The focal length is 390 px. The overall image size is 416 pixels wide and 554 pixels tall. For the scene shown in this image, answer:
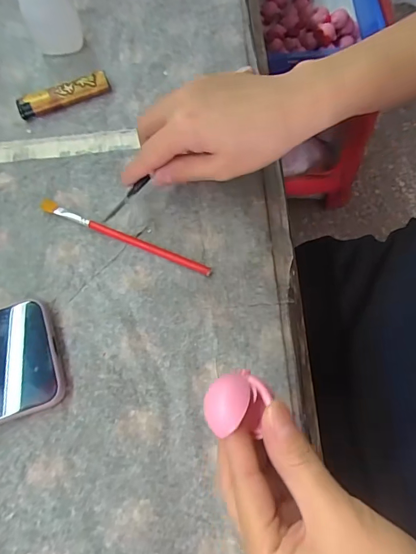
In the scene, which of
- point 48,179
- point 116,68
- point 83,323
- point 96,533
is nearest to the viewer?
point 96,533

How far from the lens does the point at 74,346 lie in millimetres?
276

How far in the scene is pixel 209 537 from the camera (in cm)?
23.4

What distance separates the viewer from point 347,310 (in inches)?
14.95

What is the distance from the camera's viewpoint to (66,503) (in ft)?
0.798

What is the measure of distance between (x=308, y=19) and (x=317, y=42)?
0.200 ft

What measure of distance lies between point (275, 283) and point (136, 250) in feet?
0.351

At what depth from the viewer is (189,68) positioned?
14.05 inches

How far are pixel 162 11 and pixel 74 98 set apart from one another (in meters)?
0.134

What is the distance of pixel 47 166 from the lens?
32.6cm

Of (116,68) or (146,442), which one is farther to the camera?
(116,68)

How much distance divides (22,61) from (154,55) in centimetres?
12.5

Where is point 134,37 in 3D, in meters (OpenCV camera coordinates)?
(-0.070, -0.229, 0.375)

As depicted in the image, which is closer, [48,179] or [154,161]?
[154,161]

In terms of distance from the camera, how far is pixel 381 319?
0.358 metres

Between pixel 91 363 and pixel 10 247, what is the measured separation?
4.49 inches

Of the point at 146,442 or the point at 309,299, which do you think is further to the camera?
the point at 309,299

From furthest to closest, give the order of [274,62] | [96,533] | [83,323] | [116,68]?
[274,62]
[116,68]
[83,323]
[96,533]

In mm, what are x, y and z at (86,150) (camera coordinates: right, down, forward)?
(-103, -107, 332)

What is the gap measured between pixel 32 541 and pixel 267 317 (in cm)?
20.2

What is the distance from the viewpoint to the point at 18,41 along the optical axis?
1.231ft

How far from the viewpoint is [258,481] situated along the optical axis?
17.7 cm

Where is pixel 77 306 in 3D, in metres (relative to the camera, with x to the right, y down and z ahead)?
(-0.095, 0.021, 0.286)
